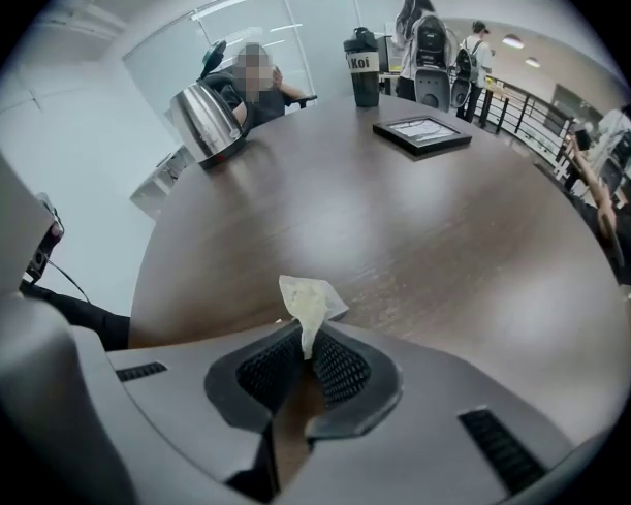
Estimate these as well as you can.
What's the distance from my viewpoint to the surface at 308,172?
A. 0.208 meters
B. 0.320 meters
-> A.
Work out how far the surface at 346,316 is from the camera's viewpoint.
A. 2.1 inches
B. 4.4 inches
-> B.
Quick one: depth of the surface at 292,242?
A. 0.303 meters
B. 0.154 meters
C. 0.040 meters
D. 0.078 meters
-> B.
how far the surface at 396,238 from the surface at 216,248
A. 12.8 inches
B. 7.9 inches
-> B.
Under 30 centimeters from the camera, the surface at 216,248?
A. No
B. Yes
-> B.
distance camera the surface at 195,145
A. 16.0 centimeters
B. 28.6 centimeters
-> B.
